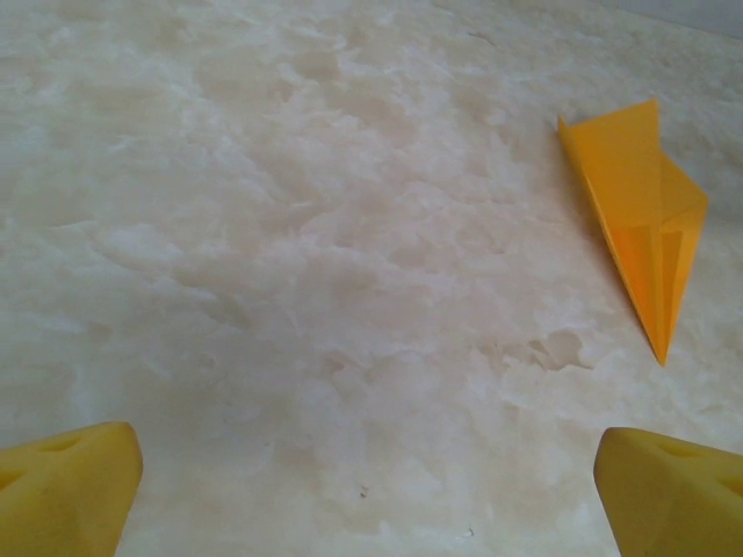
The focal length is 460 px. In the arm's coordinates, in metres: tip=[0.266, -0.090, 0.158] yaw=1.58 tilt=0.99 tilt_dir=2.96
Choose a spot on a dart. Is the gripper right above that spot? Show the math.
Dart: pixel (644, 221)
Spot straight below the gripper: (284, 498)
Error right in the picture ≈ 0.233 m
Error up in the picture ≈ 0.179 m
Picture right, in the arm's axes = (cos(yaw), sin(yaw)) = (cos(1.58), sin(1.58)) = (-0.009, 1.000)
Picture up, in the arm's axes = (-sin(yaw), cos(yaw)) = (-1.000, -0.009)
Move = error right · picture right + error up · picture up = 0.233 · (-0.009, 1.000) + 0.179 · (-1.000, -0.009) = (-0.181, 0.231) m
New position = tip + move = (0.266, -0.090) + (-0.181, 0.231) = (0.085, 0.141) m
Distance to move = √((-0.181)² + 0.231²) = 0.293 m
Lined up (within 0.02 m)? 0.293 ≥ 0.02, so no
